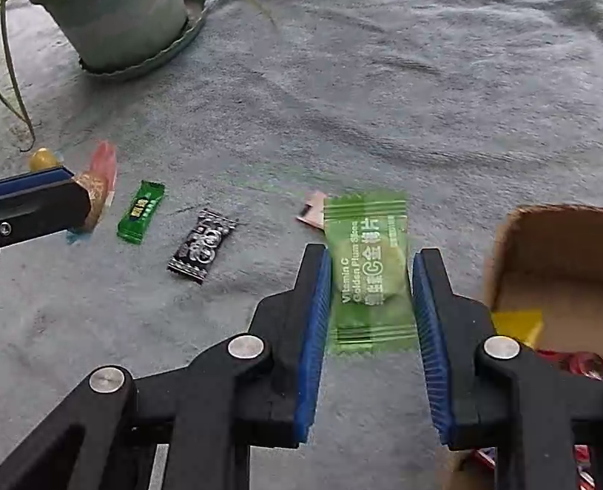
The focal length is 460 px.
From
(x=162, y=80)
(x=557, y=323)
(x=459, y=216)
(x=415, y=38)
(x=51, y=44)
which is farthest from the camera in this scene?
(x=51, y=44)

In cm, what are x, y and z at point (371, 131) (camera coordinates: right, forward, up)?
(4.8, 30.6, 7.8)

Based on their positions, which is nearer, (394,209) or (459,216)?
(394,209)

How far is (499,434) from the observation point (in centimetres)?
7.0

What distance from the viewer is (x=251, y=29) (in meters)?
0.396

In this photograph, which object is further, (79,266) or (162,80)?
(162,80)

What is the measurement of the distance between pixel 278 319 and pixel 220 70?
1.094 ft

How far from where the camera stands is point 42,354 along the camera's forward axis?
285 mm

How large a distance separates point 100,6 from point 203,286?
0.838 feet

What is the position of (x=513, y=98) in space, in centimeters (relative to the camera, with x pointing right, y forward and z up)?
(15.3, 29.2, 10.3)

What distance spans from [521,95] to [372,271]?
24.5 cm

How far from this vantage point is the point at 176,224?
0.310 metres

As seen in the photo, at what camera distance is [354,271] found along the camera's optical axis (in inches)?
5.04

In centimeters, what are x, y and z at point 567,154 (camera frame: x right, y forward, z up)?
(17.5, 26.0, 5.4)

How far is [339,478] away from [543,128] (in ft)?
0.839

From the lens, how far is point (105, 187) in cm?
19.4

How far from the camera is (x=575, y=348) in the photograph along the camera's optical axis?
0.675ft

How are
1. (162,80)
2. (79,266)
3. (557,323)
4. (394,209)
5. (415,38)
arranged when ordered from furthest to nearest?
(162,80), (415,38), (79,266), (557,323), (394,209)

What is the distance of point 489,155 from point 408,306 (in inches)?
7.57

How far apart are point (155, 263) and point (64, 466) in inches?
9.64

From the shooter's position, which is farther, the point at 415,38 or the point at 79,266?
the point at 415,38

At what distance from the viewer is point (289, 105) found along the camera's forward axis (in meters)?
0.336

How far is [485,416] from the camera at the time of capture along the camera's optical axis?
71mm
